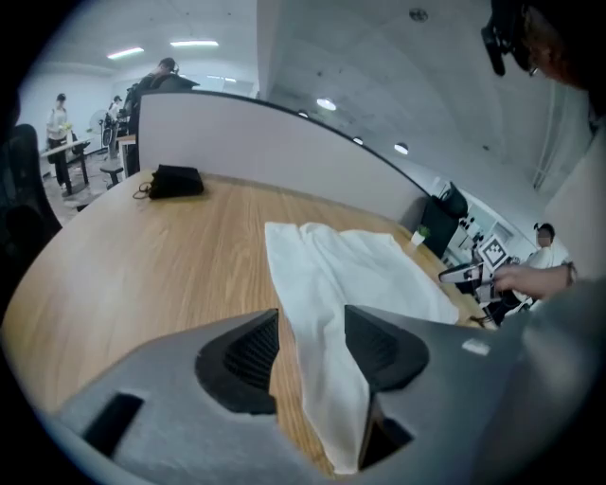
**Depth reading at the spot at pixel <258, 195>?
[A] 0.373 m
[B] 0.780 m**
A

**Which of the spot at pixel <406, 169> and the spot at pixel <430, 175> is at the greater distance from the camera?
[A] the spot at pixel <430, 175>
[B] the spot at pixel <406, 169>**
B

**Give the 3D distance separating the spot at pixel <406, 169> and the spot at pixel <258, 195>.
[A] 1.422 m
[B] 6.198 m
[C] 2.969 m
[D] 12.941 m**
B

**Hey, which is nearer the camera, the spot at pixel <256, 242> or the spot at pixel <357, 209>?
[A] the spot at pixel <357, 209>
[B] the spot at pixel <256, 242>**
B

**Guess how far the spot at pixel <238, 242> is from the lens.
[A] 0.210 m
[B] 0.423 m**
A

